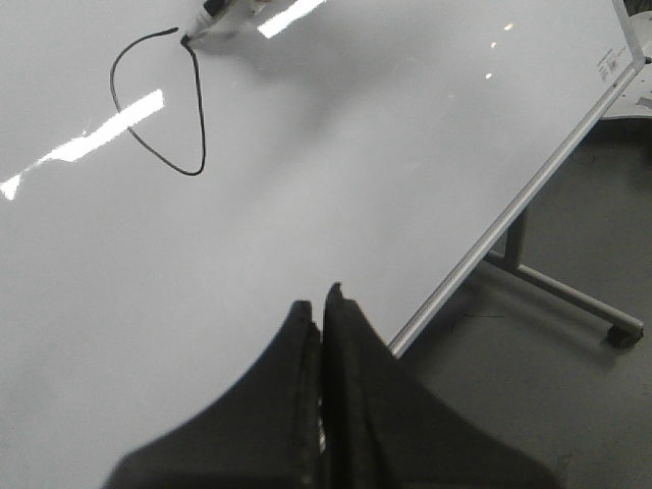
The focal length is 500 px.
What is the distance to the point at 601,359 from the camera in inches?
48.26

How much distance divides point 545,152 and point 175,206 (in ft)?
1.401

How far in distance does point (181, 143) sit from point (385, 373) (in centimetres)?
30.6

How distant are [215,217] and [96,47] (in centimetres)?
13.7

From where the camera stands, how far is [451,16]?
48.0 cm

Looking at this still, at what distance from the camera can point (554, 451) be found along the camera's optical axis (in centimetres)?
109.5

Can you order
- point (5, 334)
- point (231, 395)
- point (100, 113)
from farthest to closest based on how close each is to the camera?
point (100, 113)
point (5, 334)
point (231, 395)

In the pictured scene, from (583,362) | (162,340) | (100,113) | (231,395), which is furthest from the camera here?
(583,362)

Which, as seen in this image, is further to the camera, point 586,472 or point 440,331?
point 440,331

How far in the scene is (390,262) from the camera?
1.524 feet

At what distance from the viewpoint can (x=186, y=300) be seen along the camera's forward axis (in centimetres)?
36.5

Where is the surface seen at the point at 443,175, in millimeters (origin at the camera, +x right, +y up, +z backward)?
(115, 46, -493)

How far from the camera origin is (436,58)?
0.474 meters

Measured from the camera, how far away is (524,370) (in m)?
1.233

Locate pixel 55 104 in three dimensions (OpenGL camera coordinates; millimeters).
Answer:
(-171, 74, -317)

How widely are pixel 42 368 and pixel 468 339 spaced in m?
1.155

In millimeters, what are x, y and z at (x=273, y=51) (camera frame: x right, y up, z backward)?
(-41, 133, -390)

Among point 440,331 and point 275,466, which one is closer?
point 275,466

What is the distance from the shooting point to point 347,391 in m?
0.084

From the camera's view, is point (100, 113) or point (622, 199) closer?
point (100, 113)

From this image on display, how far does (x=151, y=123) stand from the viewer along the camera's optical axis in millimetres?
347

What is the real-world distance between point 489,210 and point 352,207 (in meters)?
0.179

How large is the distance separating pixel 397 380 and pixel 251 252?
0.313 m
